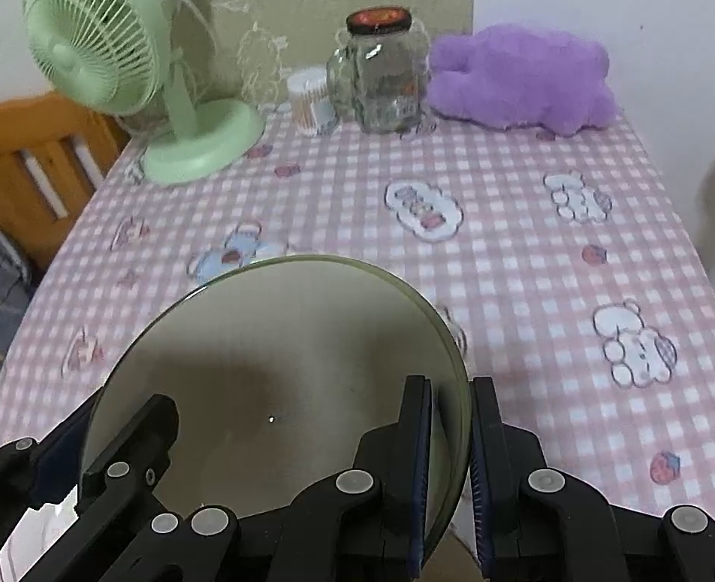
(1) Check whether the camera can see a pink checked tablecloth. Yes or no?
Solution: yes
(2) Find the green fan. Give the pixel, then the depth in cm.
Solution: (x=104, y=38), 33.4 cm
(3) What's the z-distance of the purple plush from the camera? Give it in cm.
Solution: 45.2
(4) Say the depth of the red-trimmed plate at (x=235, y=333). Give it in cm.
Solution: can't see any red-trimmed plate
